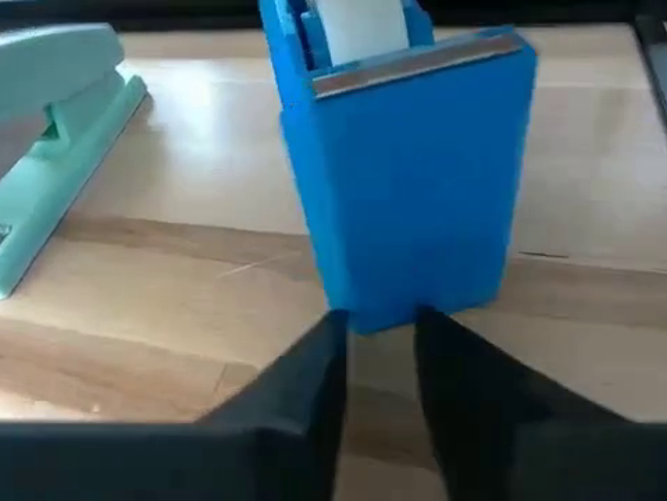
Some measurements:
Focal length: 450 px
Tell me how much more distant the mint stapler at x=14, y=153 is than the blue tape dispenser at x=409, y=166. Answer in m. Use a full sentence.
Relative to the blue tape dispenser at x=409, y=166, the mint stapler at x=14, y=153 is further back by 0.067 m.
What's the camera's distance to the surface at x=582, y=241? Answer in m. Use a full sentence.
The range from the camera to the surface at x=582, y=241 is 0.124 m.
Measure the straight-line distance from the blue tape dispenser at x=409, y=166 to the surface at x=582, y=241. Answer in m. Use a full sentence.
The Euclidean distance from the blue tape dispenser at x=409, y=166 to the surface at x=582, y=241 measures 0.070 m.
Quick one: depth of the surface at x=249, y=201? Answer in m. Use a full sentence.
The estimated depth of the surface at x=249, y=201 from the camera is 0.158 m.
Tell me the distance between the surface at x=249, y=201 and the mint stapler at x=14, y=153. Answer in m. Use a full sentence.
Going straight from the surface at x=249, y=201 to the mint stapler at x=14, y=153 covers 0.078 m.
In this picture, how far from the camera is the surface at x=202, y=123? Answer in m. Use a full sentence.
Measured from the camera, the surface at x=202, y=123 is 0.196 m away.
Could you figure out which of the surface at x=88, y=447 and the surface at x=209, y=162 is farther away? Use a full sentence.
Ranking the surface at x=88, y=447 and the surface at x=209, y=162 by depth, the farther comes out as the surface at x=209, y=162.
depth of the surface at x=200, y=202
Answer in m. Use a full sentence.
The estimated depth of the surface at x=200, y=202 from the camera is 0.161 m.
